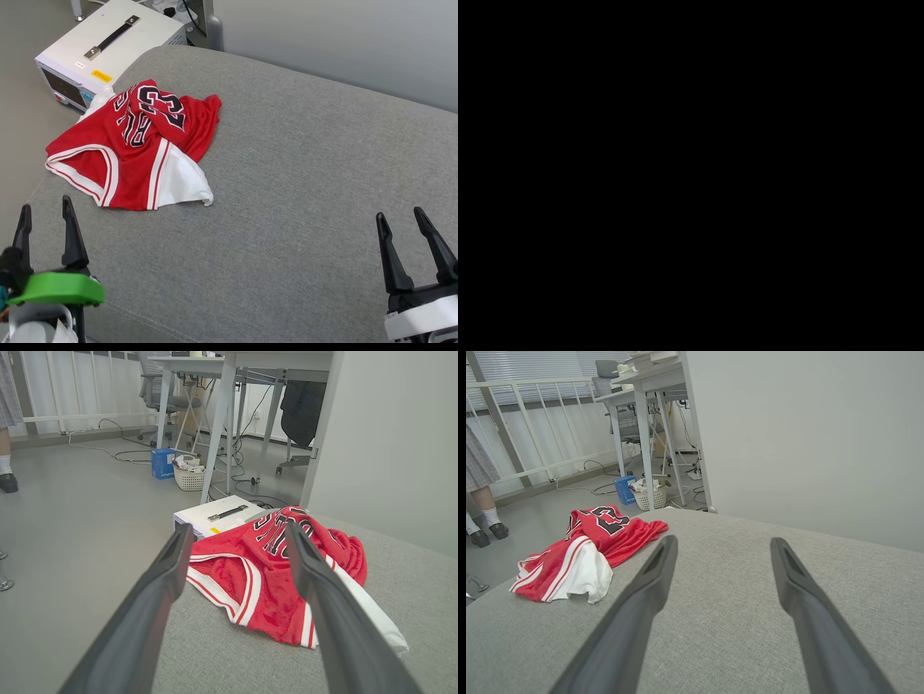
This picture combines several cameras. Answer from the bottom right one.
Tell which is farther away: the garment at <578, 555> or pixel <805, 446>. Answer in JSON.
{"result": "pixel <805, 446>"}
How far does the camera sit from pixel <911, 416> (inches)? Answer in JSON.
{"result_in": 15.2}
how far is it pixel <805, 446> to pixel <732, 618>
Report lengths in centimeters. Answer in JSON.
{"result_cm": 47.5}
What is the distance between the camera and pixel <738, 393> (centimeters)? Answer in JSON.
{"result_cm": 62.2}
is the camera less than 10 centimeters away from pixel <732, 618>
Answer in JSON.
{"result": false}
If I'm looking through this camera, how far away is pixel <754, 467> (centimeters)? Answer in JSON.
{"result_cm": 68.6}
